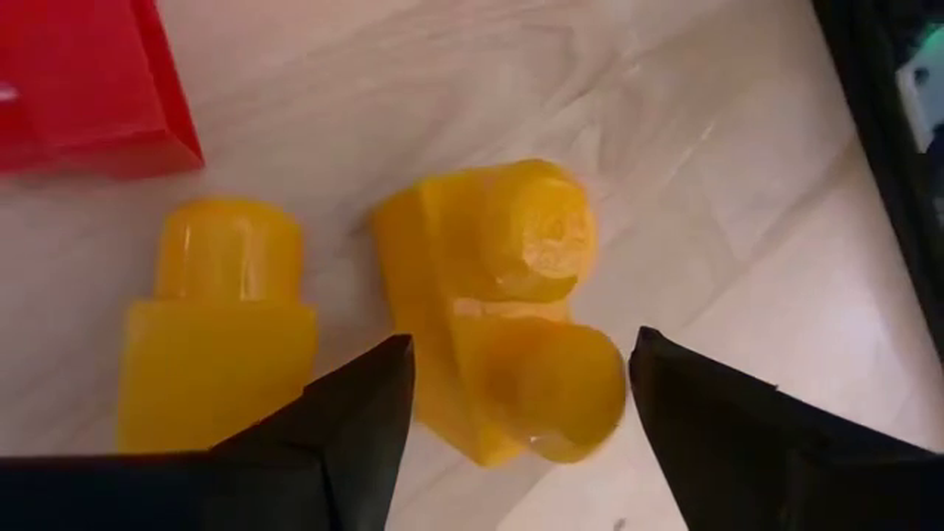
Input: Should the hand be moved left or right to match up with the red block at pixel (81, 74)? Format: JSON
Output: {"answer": "left"}
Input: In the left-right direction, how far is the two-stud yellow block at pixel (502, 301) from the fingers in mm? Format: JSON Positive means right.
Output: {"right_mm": -5}
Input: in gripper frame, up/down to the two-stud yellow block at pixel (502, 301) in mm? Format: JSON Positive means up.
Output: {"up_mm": 14}
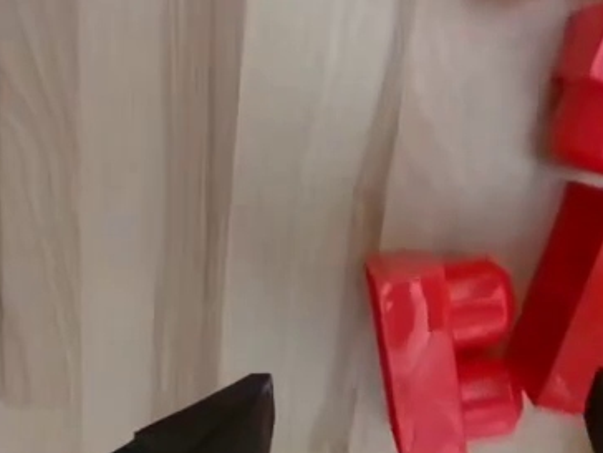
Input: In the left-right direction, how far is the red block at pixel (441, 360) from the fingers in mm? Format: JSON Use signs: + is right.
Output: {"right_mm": 6}
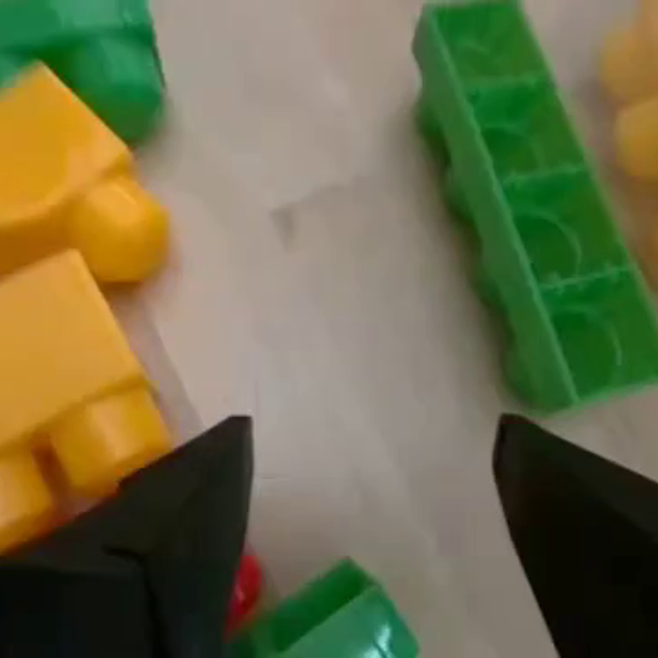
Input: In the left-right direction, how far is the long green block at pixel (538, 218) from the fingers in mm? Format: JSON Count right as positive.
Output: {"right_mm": 54}
